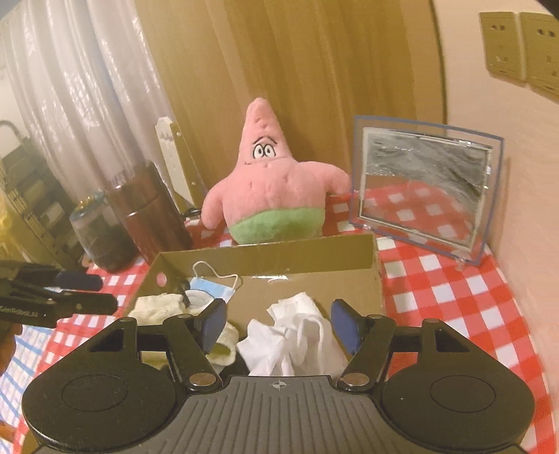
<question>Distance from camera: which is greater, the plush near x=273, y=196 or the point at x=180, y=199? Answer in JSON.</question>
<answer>{"estimate": "point at x=180, y=199"}</answer>
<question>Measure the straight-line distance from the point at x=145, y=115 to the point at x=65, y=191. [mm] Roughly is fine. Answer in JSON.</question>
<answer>{"estimate_mm": 1154}</answer>
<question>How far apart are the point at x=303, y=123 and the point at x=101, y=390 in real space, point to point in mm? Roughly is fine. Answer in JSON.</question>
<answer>{"estimate_mm": 466}</answer>
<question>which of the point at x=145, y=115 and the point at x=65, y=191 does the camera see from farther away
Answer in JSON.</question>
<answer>{"estimate": "point at x=65, y=191"}</answer>
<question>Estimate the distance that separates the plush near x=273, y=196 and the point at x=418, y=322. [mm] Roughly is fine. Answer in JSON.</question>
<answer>{"estimate_mm": 251}</answer>
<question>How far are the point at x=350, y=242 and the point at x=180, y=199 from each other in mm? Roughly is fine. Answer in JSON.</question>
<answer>{"estimate_mm": 1157}</answer>
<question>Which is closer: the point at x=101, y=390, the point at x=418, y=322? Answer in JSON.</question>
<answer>{"estimate": "point at x=101, y=390"}</answer>
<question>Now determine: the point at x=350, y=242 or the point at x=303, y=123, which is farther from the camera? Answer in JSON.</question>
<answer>{"estimate": "point at x=303, y=123"}</answer>
